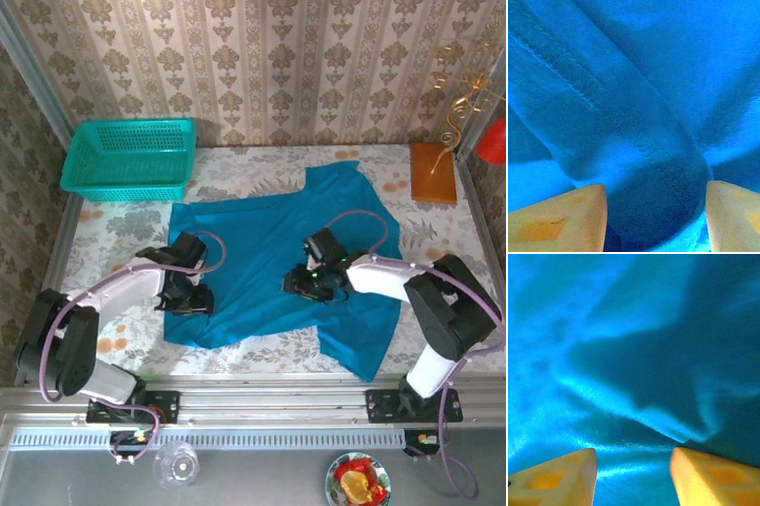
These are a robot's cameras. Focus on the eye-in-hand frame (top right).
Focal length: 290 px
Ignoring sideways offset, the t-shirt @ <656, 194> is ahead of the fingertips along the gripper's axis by 0.3 in.
